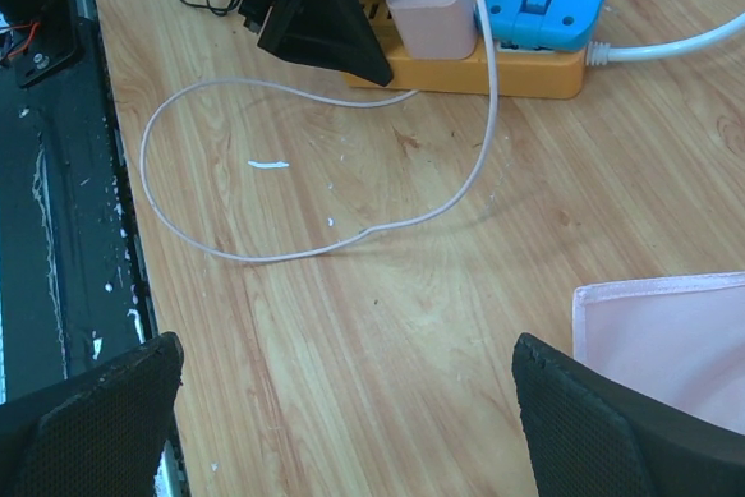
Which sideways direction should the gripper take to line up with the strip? right
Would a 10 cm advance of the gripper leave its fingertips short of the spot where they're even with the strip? yep
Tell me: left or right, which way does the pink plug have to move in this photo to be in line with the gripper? left
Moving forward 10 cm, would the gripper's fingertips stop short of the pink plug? yep
